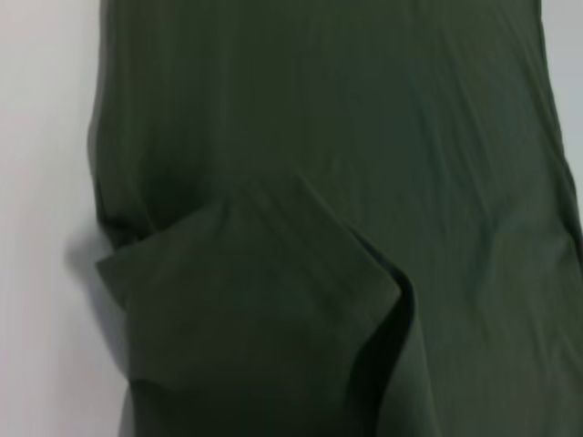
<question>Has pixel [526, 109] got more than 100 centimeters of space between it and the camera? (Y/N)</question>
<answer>N</answer>
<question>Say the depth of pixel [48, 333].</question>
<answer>approx. 19.3 centimeters</answer>
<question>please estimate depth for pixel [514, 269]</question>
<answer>approx. 44.9 centimeters</answer>
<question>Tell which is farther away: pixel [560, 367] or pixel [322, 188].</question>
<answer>pixel [560, 367]</answer>
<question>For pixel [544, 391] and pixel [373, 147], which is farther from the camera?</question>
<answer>pixel [544, 391]</answer>
